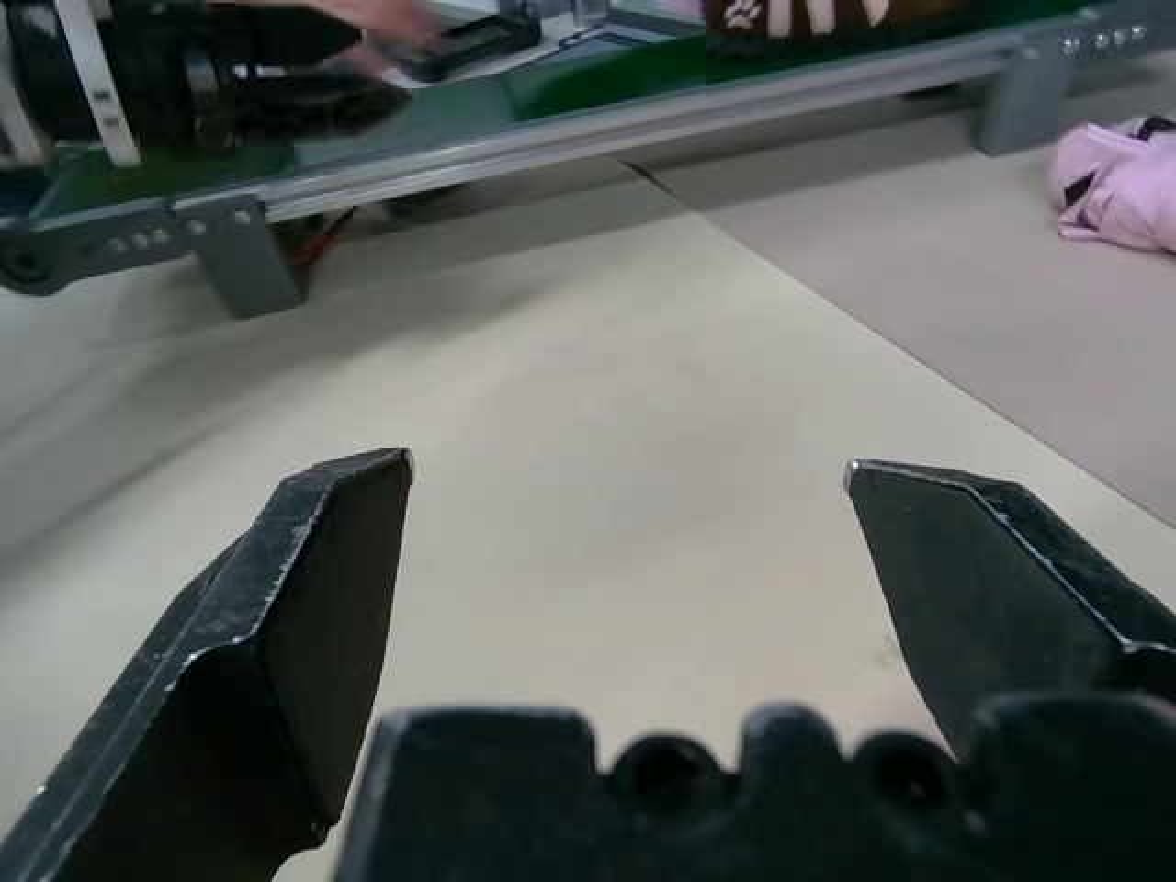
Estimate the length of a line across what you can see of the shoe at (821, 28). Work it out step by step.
Real span ≈ 13.9 cm
Opposite edges: (708, 28), (961, 28)
Span in pixels = 961 − 708 = 253 px
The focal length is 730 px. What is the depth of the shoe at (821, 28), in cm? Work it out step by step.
Distance = focal length × real span / span in pixels = 730 × 13.9 / 253 = 40.1 cm
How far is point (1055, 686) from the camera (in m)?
0.064
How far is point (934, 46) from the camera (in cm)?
36.9
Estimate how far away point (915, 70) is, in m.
0.370
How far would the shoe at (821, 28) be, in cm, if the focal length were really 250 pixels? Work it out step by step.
Distance = focal length × real span / span in pixels = 250 × 13.9 / 253 = 13.7 cm
